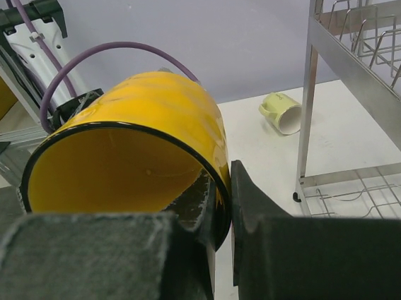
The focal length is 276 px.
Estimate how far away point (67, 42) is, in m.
0.759
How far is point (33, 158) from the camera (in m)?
0.106
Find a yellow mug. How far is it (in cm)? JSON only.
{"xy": [135, 144], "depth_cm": 18.0}
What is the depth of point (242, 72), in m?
0.898
